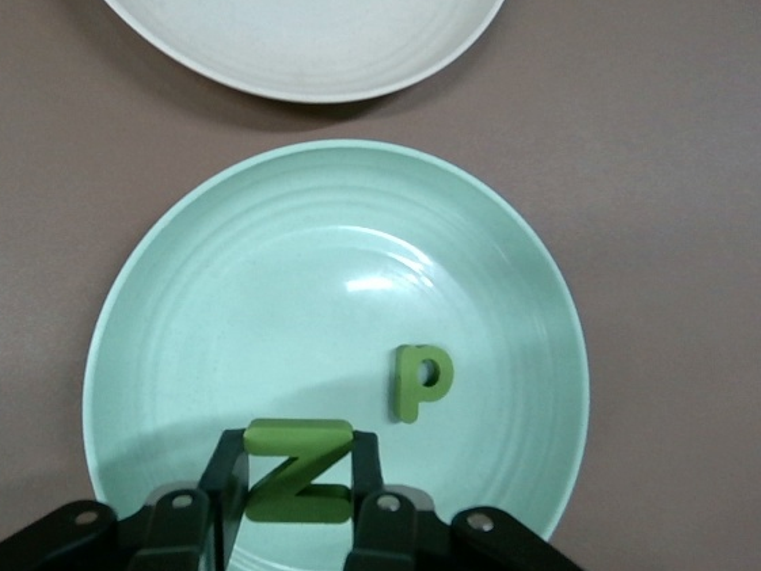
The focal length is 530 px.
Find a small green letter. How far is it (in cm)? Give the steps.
Pixel: (425, 366)
Edge pixels: (394, 383), (450, 386)
Span in the image = sqrt((450 - 394)^2 + (386 - 383)^2) = 56 px
Physical span ≈ 2.4 cm
Distance = focal length * physical span / span in the image = 530 * 2.4 / 56 = 22.7 cm
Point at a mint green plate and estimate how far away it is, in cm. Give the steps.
Pixel: (267, 300)
Edge pixels: (99, 320), (582, 345)
Span in the image = sqrt((582 - 99)^2 + (345 - 320)^2) = 484 px
Physical span ≈ 19.2 cm
Distance = focal length * physical span / span in the image = 530 * 19.2 / 484 = 21.0 cm
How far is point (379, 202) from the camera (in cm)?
22.2
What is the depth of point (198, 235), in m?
0.20
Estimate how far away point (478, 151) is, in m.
0.25
